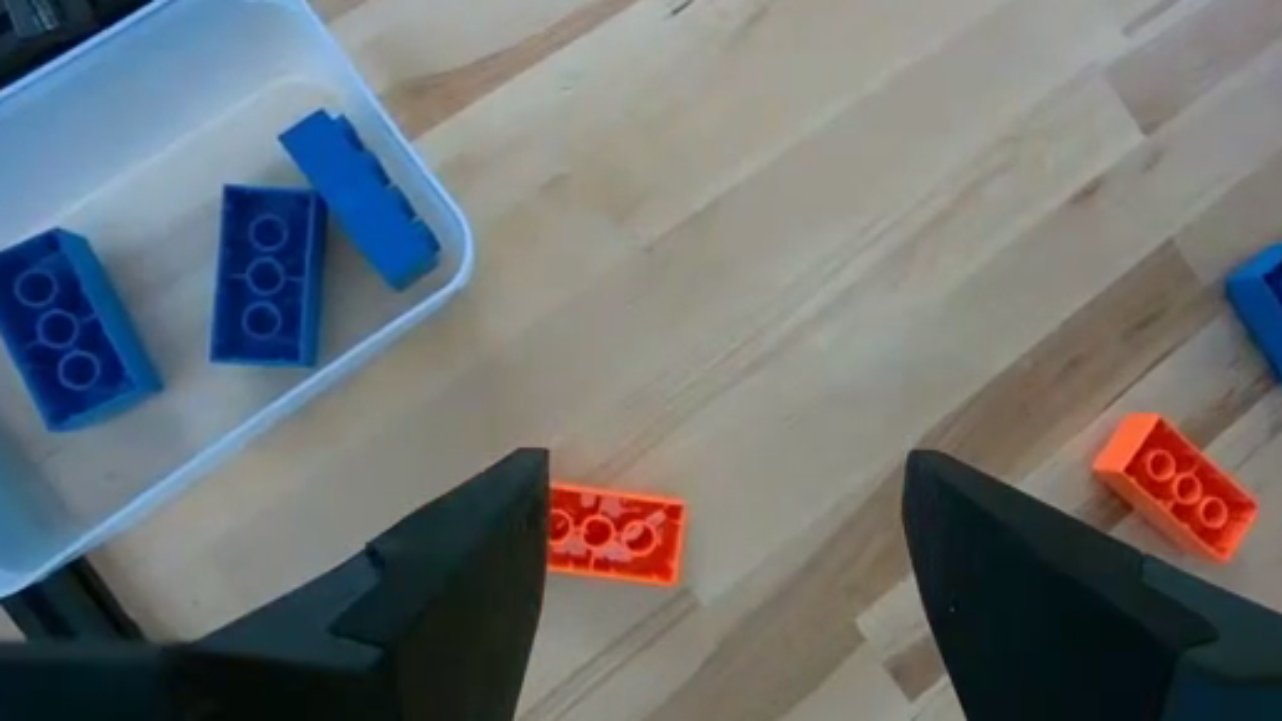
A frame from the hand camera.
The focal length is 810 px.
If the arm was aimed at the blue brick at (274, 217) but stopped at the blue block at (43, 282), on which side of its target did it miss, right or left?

Left.

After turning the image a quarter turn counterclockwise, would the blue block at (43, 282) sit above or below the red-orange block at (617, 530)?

Below.

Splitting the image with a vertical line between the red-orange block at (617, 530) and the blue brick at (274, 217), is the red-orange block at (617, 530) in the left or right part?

Right.

